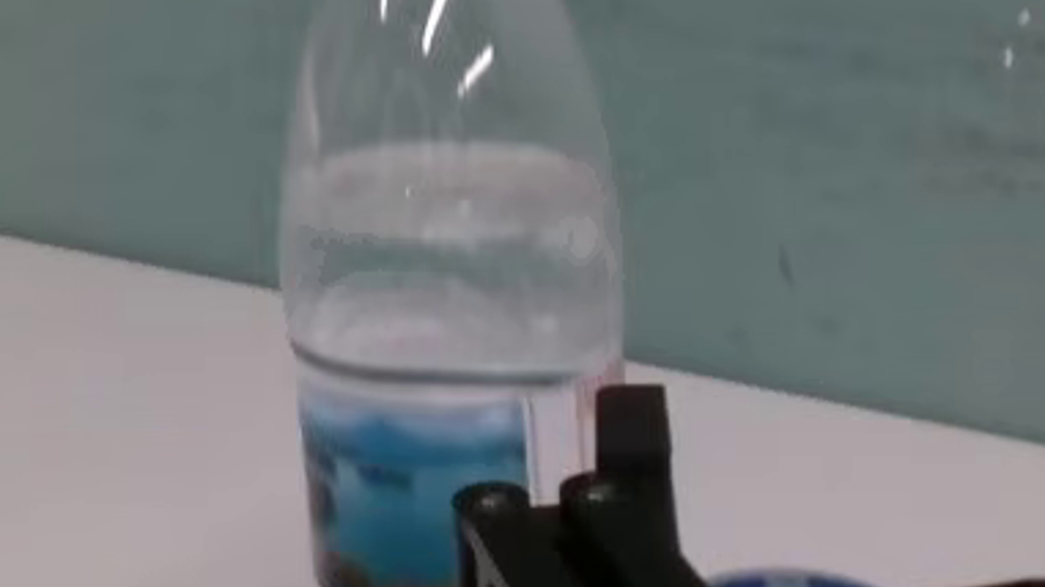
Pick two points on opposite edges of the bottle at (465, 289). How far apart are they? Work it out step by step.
Physical size ~ 6.1 cm
Opposite edges: (281, 289), (621, 289)
Apparent size = 621 - 281 = 340 px
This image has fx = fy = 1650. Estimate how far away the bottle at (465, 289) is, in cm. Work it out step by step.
Depth = focal length * physical size / apparent size = 1650 * 6.1 / 340 = 29.6 cm
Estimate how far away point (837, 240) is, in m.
0.582
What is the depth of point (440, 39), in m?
0.285
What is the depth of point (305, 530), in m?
0.510
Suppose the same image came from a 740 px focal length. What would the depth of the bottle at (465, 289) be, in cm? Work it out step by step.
Depth = focal length * physical size / apparent size = 740 * 6.1 / 340 = 13.3 cm
